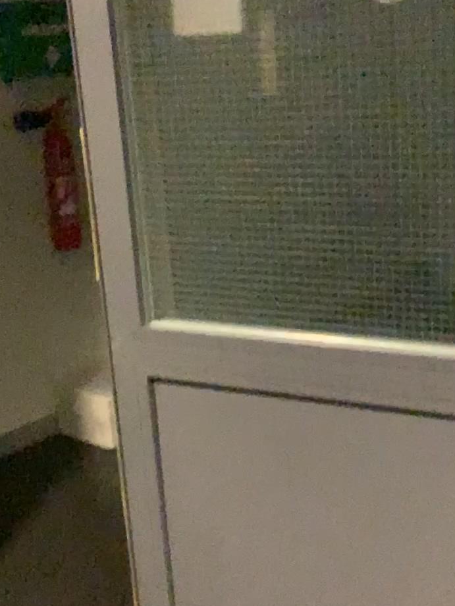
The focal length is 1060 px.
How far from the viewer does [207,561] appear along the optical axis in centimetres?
164

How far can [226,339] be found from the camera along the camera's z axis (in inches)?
59.5

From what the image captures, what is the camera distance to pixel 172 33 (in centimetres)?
144

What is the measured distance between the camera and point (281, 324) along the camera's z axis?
4.87ft

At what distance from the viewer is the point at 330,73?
4.41ft

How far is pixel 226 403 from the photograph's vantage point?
5.06 ft

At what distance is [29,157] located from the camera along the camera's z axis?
3748 mm

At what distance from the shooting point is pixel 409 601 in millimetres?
1485

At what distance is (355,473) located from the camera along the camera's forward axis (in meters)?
1.47
